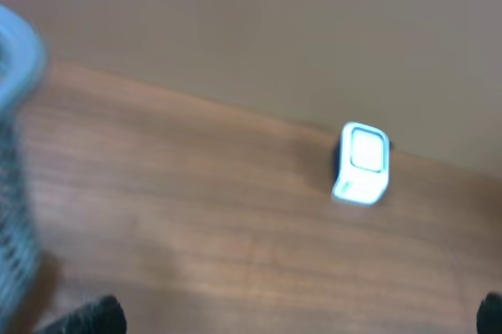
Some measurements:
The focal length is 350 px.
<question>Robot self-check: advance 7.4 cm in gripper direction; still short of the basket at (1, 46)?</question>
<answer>yes</answer>
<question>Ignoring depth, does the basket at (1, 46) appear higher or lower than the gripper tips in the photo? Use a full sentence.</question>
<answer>In the photo, the basket at (1, 46) appears higher than the gripper tips.</answer>
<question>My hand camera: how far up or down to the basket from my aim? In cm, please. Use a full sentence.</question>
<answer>The end-effector-frame vertical offset from the gripper line to the basket comes out to 6.0 cm up.</answer>
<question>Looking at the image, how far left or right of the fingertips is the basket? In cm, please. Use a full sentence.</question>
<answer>I need to move sideways to line up with the basket, and the move is 19.3 cm left.</answer>
